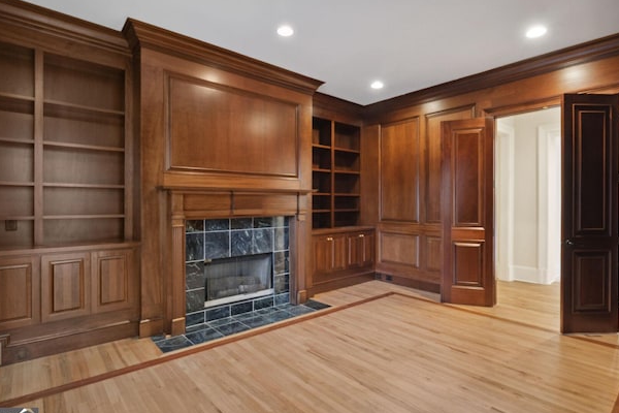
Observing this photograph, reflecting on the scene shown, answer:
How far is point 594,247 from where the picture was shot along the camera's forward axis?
3398 millimetres

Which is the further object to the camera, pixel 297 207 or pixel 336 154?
pixel 336 154

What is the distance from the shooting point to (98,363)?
8.66ft

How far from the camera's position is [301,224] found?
4341 millimetres

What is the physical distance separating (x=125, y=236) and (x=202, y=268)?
2.69 feet

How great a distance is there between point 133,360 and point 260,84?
10.1ft

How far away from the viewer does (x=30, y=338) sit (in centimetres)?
271

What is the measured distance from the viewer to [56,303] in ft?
9.14

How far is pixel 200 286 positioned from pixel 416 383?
2270mm

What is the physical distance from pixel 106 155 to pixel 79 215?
67 cm

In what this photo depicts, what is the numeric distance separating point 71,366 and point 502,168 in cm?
606

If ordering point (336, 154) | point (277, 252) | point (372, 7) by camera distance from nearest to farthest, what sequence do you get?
point (372, 7) → point (277, 252) → point (336, 154)

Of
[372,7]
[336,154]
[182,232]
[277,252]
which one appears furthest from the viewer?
[336,154]

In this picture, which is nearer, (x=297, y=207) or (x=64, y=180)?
(x=64, y=180)

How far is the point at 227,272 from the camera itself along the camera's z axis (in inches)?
154

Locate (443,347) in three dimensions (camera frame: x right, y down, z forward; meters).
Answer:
(1.17, 1.24, 3.00)

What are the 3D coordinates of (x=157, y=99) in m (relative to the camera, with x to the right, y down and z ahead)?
(-1.44, -1.01, 3.20)

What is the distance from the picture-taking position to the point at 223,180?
12.0 ft

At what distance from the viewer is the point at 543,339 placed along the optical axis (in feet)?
10.5

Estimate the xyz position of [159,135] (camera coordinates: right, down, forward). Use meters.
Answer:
(-1.43, -0.67, 3.21)

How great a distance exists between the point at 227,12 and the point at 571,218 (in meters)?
3.73

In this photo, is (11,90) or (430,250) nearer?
(11,90)

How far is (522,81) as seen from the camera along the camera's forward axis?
3976 millimetres
